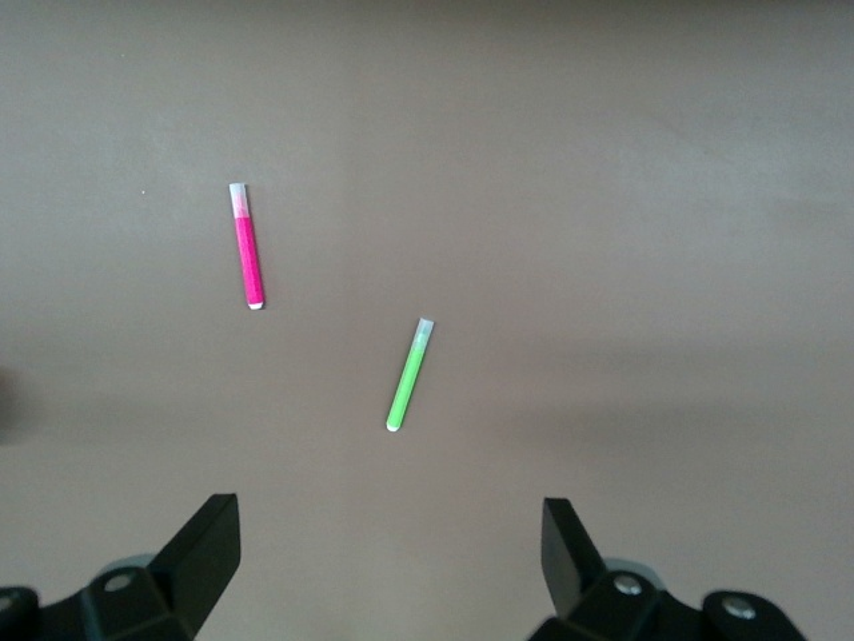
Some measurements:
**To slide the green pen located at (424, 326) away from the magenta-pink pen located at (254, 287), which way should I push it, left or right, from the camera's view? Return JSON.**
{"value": "right"}

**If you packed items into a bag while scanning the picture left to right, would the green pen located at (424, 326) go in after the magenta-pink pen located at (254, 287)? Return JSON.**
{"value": "yes"}

